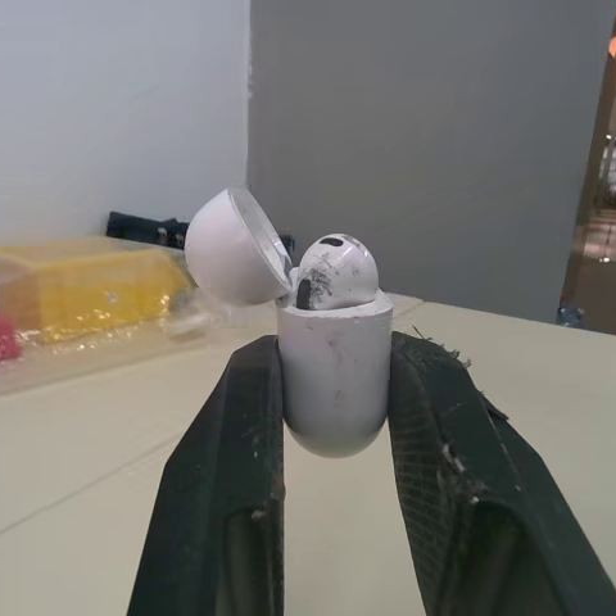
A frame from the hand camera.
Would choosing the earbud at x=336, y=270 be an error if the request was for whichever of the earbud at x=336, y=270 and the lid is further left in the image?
Yes.

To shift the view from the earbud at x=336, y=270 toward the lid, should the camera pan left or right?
Left.

